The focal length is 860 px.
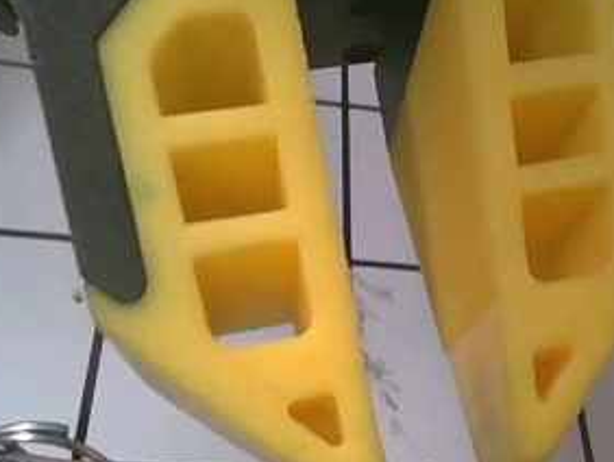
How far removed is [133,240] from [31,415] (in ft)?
0.859

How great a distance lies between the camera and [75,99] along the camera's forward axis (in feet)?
0.289

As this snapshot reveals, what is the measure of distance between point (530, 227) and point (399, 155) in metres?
0.040

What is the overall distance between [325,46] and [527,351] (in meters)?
0.070

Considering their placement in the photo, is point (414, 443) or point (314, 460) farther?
point (414, 443)

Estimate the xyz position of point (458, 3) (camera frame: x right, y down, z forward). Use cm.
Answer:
(1.6, -2.5, 9.2)

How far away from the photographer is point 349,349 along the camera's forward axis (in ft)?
0.296

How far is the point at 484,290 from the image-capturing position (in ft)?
0.319

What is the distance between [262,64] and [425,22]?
0.028 meters

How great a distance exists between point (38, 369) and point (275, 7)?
0.910 feet

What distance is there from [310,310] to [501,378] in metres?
0.023

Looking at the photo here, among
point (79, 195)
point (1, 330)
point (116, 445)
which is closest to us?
point (79, 195)

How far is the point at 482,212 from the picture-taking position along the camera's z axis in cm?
9.4

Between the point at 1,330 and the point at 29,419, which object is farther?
the point at 1,330

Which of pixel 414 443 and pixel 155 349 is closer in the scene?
pixel 155 349

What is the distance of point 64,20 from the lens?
0.088 meters

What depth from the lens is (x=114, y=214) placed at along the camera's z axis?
0.289ft

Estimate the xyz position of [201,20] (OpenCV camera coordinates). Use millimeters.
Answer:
(-11, -22, 91)

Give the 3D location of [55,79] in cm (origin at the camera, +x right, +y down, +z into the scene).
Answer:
(-2.4, -1.5, 8.8)

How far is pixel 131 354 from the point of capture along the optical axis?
0.296 ft

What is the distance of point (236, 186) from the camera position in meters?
0.097

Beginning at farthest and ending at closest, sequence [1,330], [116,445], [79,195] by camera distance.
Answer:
[1,330] → [116,445] → [79,195]

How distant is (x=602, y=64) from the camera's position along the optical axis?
9.3 cm
